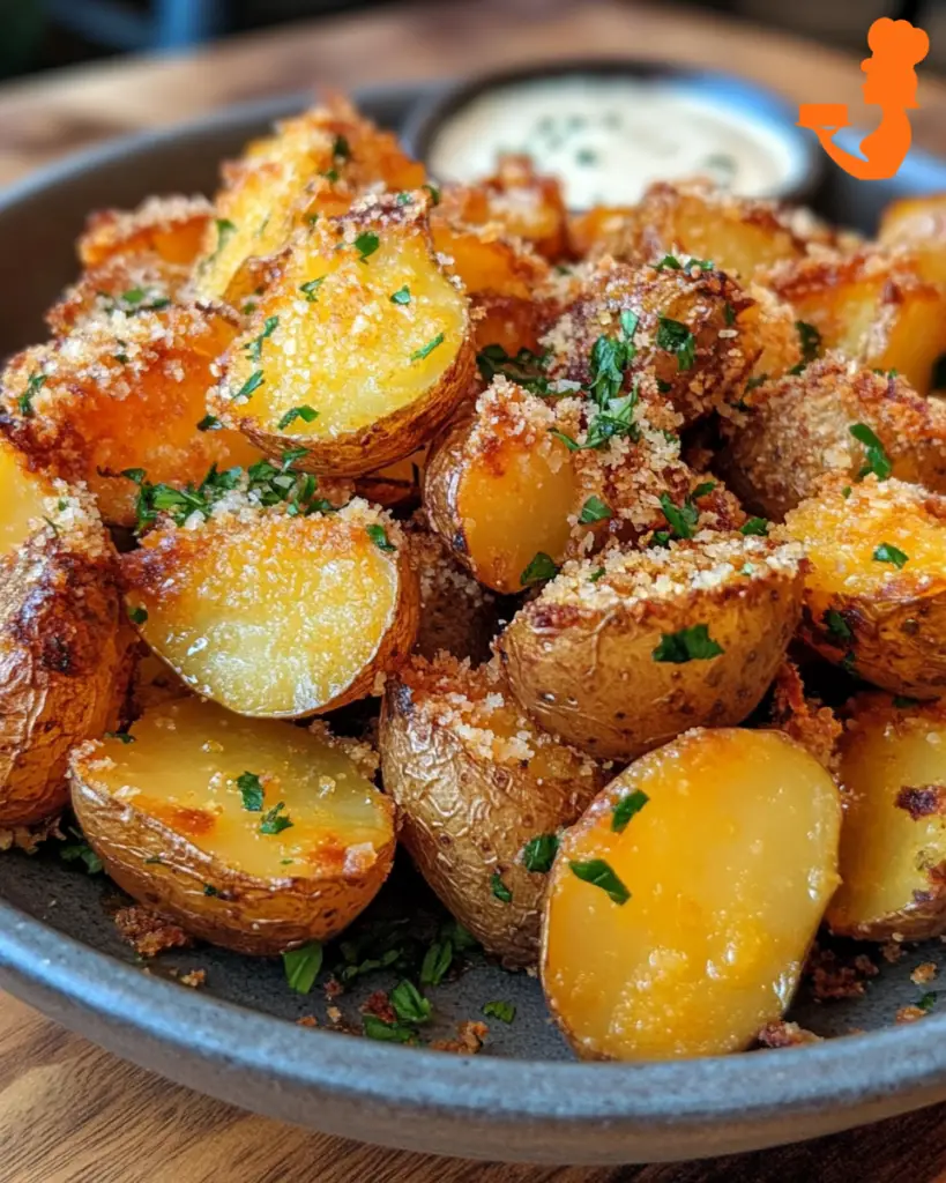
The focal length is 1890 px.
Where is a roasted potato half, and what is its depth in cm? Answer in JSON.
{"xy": [691, 898], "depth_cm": 21.4}
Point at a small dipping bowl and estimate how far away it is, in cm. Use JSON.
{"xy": [617, 131], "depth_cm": 45.2}
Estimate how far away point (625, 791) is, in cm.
21.6
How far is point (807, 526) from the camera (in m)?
0.24
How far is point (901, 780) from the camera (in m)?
0.23
